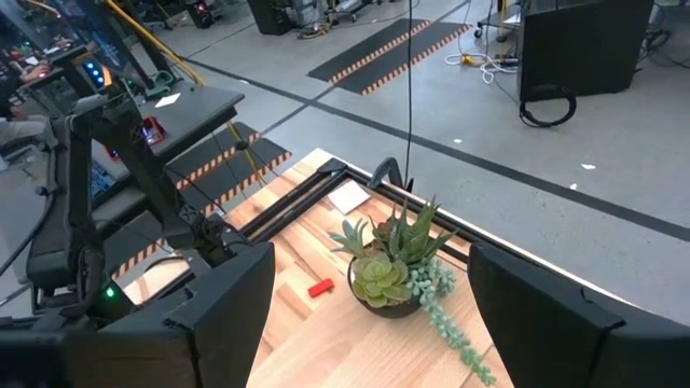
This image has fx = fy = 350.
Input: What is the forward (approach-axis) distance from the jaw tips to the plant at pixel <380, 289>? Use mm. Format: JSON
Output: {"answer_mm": 232}
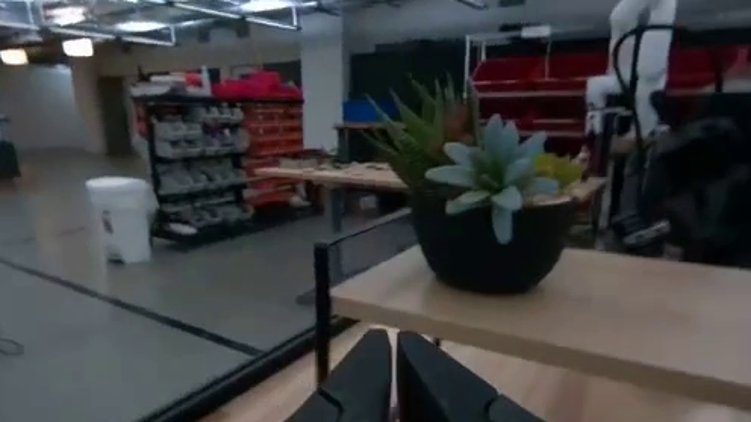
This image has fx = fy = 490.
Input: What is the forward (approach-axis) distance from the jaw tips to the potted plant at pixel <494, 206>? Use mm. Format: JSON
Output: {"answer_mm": 153}
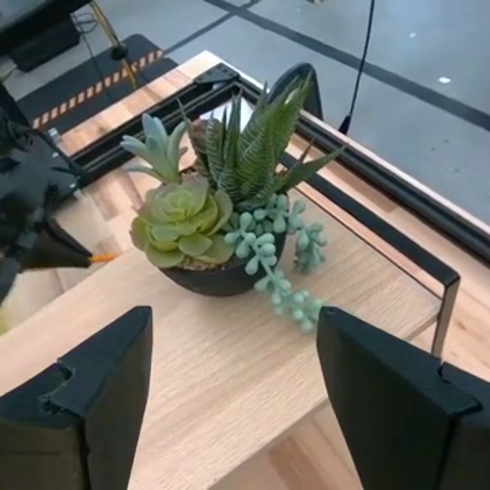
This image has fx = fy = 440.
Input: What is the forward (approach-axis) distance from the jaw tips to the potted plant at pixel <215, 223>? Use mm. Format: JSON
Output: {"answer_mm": 161}
